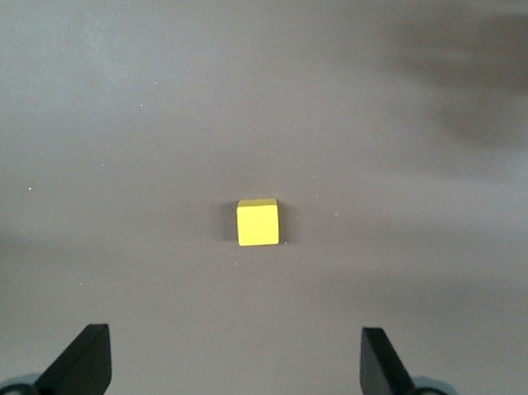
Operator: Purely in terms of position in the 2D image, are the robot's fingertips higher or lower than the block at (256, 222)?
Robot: Lower.
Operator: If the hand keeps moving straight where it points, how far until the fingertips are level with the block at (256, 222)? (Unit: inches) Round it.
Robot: Approx. 14 inches.
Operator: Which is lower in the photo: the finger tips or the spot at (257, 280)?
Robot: The finger tips.
